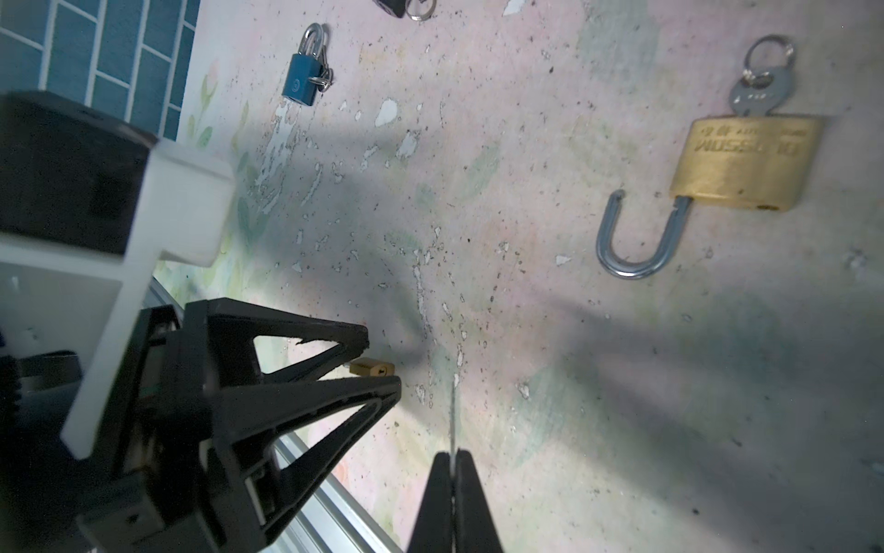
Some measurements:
how long is the thing, the blue padlock seen at 308,75
(Unit: cm) A rough figure will do. 6
Need depth of the large brass padlock seen at 747,156 from the camera. (Unit: cm) A rough figure will do. 11
Camera distance of the blue padlock seen at 308,75 (cm)? A rough figure will do. 26
